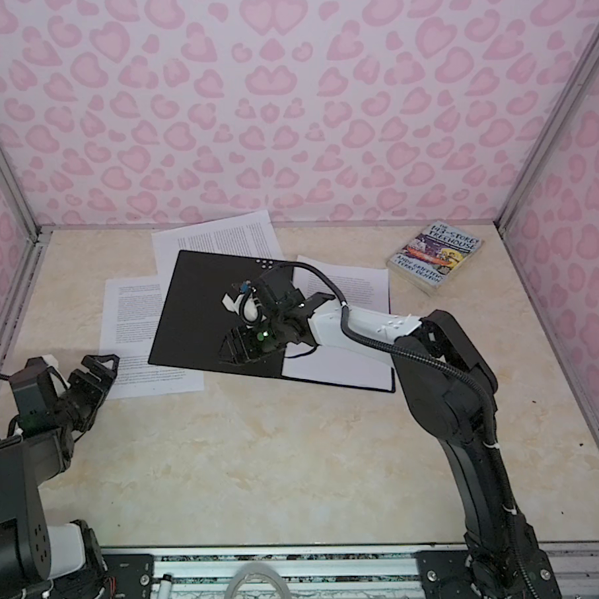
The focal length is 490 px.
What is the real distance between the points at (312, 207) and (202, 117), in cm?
36.2
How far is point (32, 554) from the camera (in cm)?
42.6
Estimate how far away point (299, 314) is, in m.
0.752
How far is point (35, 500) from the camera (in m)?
0.468
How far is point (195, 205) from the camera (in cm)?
122.5
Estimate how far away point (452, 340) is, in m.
0.592
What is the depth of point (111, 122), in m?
1.048
